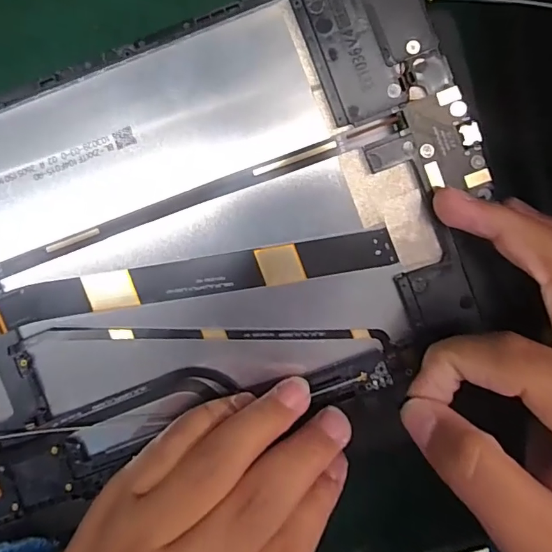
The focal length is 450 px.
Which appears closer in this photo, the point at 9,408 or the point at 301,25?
the point at 301,25

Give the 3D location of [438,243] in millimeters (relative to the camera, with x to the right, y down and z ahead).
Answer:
(57, -14, 170)

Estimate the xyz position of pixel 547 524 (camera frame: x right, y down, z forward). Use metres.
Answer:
(0.067, 0.059, 0.141)

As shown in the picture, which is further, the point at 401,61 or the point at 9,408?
the point at 9,408

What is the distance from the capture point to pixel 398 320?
178 millimetres

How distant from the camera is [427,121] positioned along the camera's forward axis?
0.516ft

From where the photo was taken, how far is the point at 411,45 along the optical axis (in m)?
0.149

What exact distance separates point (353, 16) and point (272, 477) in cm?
15.1

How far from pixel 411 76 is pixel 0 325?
174 mm

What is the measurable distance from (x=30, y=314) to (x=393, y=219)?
0.455 ft

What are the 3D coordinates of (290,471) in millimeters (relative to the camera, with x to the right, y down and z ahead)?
(3, 55, 152)

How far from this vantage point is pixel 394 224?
169 millimetres

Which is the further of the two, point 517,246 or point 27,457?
point 27,457

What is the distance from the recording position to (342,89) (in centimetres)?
15.2

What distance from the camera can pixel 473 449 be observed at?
146mm

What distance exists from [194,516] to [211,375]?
0.145ft

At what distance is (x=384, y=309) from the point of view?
6.99 inches

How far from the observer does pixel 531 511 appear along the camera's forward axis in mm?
142

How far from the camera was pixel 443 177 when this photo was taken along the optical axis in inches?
6.41

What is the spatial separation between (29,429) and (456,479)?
0.471 ft

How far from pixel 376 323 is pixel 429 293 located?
2.2 centimetres
